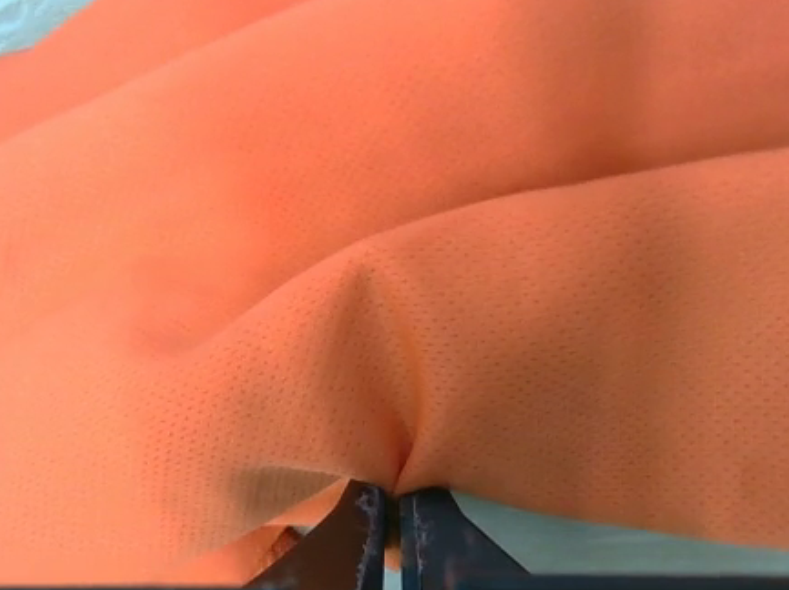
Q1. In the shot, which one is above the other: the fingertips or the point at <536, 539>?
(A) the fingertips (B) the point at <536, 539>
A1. A

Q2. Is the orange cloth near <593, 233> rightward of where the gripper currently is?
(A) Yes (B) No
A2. A

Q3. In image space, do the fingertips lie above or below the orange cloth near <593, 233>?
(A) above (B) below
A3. B

